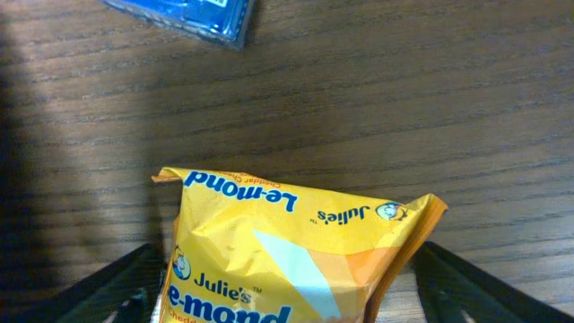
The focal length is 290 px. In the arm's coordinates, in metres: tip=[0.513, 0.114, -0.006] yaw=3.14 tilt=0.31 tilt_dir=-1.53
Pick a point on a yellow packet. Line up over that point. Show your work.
Yellow packet: pixel (291, 252)
Spot straight below the gripper: (283, 267)
Gap right in the image ≈ 0.003 m
Gap up in the image ≈ 0.017 m
Image right, in the arm's axes = (cos(yaw), sin(yaw)) = (cos(3.14), sin(3.14)) = (-1.000, 0.002)
Image up, in the arm's axes = (-sin(yaw), cos(yaw)) = (-0.002, -1.000)
Move = gap right * image right + gap up * image up = 0.003 * (-1.000, 0.002) + 0.017 * (-0.002, -1.000) = (-0.003, -0.017) m
New position = tip + move = (0.513, 0.114) + (-0.003, -0.017) = (0.510, 0.097) m
Length of the move = sqrt((-0.003)^2 + (-0.017)^2) = 0.017 m
Lined up before moving (within 0.02 m)? 0.017 < 0.02, so yes
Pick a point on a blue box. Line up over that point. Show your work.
Blue box: pixel (212, 21)
Spot straight below the gripper: (283, 267)
Gap right in the image ≈ -0.016 m
Gap up in the image ≈ 0.070 m
Image right, in the arm's axes = (cos(yaw), sin(yaw)) = (cos(3.14), sin(3.14)) = (-1.000, 0.002)
Image up, in the arm's axes = (-sin(yaw), cos(yaw)) = (-0.002, -1.000)
Move = gap right * image right + gap up * image up = -0.016 * (-1.000, 0.002) + 0.070 * (-0.002, -1.000) = (0.016, -0.070) m
New position = tip + move = (0.513, 0.114) + (0.016, -0.070) = (0.529, 0.044) m
Length of the move = sqrt(0.016^2 + (-0.070)^2) = 0.072 m
Lined up before moving (within 0.02 m)? 0.072 >= 0.02, so no
